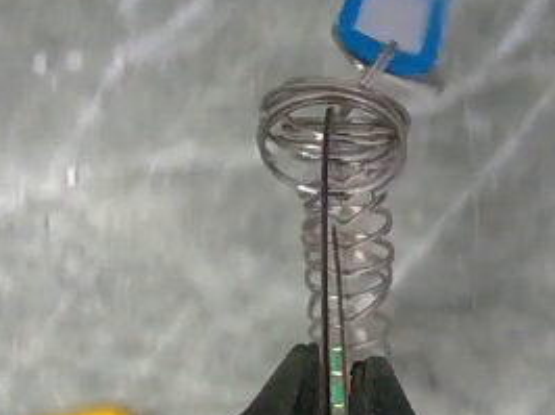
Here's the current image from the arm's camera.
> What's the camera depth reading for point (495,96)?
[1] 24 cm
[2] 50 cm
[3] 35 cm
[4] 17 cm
1
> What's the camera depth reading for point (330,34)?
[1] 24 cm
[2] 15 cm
1
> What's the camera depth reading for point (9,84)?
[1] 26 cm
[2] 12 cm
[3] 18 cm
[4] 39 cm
1
